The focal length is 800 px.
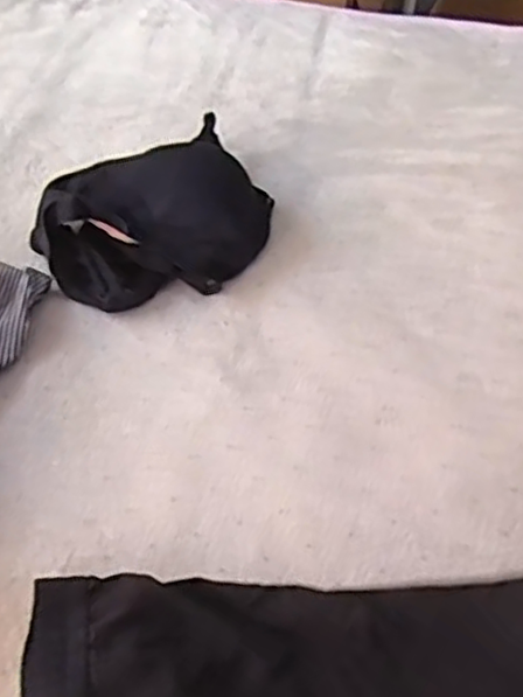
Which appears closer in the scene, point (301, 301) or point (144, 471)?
point (144, 471)

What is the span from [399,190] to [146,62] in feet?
1.090

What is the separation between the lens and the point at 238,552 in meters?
0.570

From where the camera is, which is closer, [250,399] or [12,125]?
[250,399]

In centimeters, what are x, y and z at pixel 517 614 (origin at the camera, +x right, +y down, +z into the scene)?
(15.2, 15.9, 48.6)

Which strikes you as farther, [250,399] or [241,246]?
[241,246]

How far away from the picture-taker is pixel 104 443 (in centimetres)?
61.3

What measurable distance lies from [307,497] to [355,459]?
0.165 feet

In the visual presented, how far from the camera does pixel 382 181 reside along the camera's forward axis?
0.795 metres

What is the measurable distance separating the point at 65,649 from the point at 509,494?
33.1 centimetres

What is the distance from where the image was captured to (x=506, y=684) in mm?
458

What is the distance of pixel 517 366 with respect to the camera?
2.189 feet

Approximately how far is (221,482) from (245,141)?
15.20 inches

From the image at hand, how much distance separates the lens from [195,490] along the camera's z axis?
59.4 centimetres

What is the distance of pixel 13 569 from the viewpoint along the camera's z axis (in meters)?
0.555

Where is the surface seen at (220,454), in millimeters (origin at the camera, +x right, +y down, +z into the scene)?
(-32, 81, 612)

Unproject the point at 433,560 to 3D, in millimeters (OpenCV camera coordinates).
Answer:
(120, 149, 567)

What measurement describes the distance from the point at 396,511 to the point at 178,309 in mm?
256

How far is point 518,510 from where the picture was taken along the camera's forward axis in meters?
0.590

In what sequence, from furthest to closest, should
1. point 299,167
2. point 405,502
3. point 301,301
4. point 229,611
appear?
point 299,167
point 301,301
point 405,502
point 229,611

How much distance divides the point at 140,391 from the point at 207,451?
3.02 inches

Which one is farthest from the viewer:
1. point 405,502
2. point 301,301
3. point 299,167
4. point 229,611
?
point 299,167

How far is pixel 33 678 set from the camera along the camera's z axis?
0.502 metres
